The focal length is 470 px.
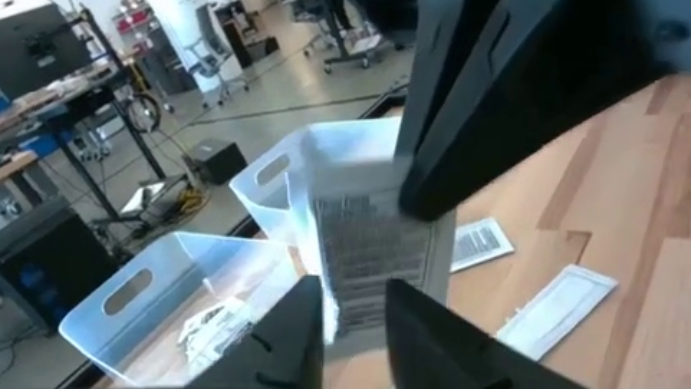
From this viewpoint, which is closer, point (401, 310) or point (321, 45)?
point (401, 310)

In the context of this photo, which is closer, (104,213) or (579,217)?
(579,217)

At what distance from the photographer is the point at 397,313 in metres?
0.091

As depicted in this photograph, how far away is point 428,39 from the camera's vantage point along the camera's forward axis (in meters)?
0.131

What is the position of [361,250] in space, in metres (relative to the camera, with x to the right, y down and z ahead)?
(0.004, 0.014, 0.114)

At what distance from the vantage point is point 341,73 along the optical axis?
427.9cm

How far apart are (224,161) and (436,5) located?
3.247 metres

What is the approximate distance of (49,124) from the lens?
9.548ft

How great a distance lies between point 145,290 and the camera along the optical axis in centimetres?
44.4

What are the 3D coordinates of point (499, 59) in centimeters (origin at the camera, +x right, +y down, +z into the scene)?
(3.4, -3.0, 10.8)

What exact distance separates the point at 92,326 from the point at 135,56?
505.7 centimetres

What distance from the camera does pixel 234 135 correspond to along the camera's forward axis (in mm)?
3923

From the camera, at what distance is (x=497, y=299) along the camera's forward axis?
0.336m

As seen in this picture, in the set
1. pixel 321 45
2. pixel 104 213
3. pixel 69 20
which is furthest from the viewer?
pixel 321 45

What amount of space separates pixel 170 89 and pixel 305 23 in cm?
176.7

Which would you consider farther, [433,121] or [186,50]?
[186,50]

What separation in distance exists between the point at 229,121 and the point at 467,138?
4437 millimetres

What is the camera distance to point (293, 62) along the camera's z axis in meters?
5.287

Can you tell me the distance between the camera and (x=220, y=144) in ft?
11.169

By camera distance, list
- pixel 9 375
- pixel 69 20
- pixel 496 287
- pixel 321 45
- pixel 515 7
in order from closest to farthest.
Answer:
pixel 515 7, pixel 496 287, pixel 9 375, pixel 69 20, pixel 321 45

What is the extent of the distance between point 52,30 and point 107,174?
5.325ft

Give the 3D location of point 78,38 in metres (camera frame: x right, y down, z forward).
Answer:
(-1.667, -0.976, 2.819)

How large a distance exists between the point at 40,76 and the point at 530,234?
3.076 metres
